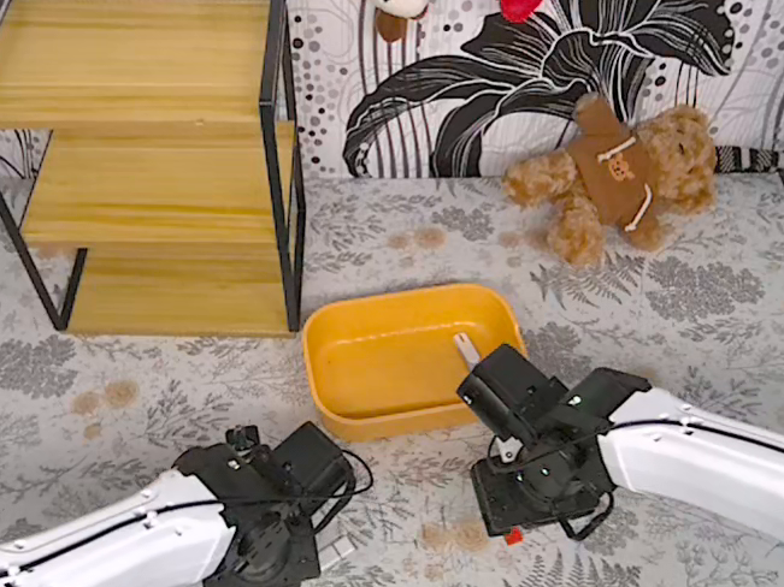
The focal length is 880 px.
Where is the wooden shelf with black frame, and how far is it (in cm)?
(171, 123), 80.7 cm
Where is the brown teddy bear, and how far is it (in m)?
(620, 177), 1.133 m
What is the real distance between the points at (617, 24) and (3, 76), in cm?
72.1
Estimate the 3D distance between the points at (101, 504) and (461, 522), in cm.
38.3
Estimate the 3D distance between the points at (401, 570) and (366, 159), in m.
0.59
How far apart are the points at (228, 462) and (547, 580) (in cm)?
41.4
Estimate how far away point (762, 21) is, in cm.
109.5
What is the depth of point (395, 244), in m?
1.17
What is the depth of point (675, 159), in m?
1.12
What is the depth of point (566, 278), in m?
1.13
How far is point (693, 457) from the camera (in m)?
0.56
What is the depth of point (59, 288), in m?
1.12
